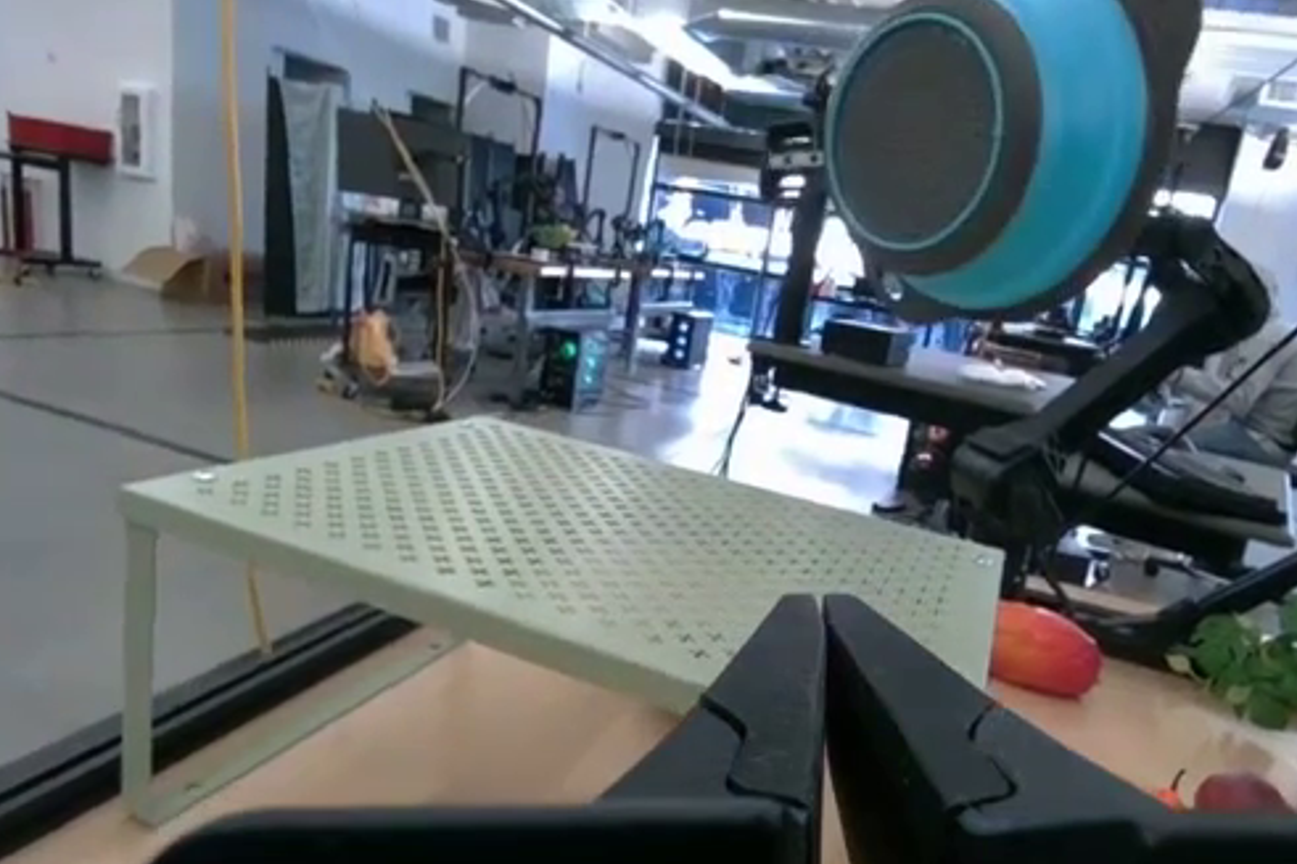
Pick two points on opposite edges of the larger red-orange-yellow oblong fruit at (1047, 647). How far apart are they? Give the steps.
Real size ≈ 5.8 cm
Opposite edges: (1036, 691), (1056, 614)
Size in the image = sqrt((1056 - 1036)^2 + (691 - 614)^2) = 80 px
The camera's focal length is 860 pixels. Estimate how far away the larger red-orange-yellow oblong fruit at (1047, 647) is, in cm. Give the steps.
Depth = focal length * real size / size in the image = 860 * 5.8 / 80 = 62.4 cm
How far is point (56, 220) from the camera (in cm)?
528.9
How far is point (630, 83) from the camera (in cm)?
505.5
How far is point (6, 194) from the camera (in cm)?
517.4
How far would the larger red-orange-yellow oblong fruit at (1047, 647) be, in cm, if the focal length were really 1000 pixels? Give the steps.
Depth = focal length * real size / size in the image = 1000 * 5.8 / 80 = 72.5 cm
